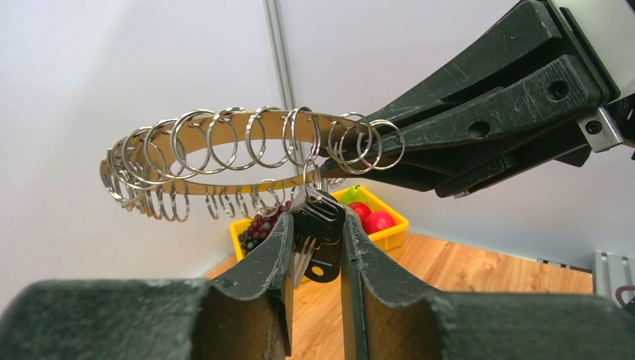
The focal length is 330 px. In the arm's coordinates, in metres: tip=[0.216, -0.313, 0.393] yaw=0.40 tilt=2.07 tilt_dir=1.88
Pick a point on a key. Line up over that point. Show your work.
Key: pixel (318, 211)
Where the gripper would land: (320, 220)
Offset right in the image ≈ 0.002 m
Offset up in the image ≈ -0.014 m, ignoring height (the point only appears above the landing spot because of the viewpoint)
Image right, in the arm's axes = (cos(yaw), sin(yaw)) = (cos(0.40), sin(0.40)) = (0.921, 0.389)
Image up, in the arm's axes = (-sin(yaw), cos(yaw)) = (-0.389, 0.921)
Move = offset right × image right + offset up × image up = 0.002 × (0.921, 0.389) + (-0.014) × (-0.389, 0.921) = (0.007, -0.012) m
Goal = tip + move = (0.216, -0.313) + (0.007, -0.012) = (0.223, -0.325) m
Length of the move = √(0.007² + (-0.012)²) = 0.014 m
Lined up to begin with (within 0.02 m)? 0.014 < 0.02, so yes
